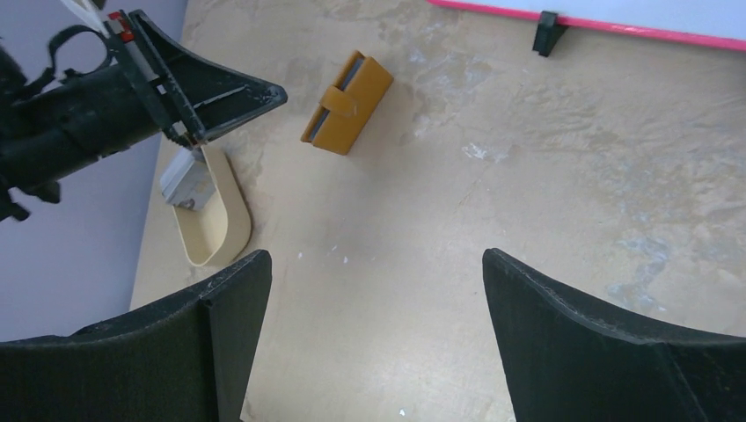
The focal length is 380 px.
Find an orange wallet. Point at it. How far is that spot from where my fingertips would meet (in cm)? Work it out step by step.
Where the fingertips would meet: at (376, 256), depth ≈ 15.0 cm
Orange wallet: at (353, 96), depth ≈ 39.1 cm
Ahead = object depth - fingertip depth = 39.1 - 15.0 = 24.1 cm
Right of the fingertips ≈ -2.6 cm
Down from the fingertips ≈ -13.9 cm
Distance = √(ahead² + right² + down²) = √(24.1² + (-2.6)² + (-13.9)²) = 27.9 cm
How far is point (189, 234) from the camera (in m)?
0.554
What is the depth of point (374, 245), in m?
0.410
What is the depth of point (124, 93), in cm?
27.9
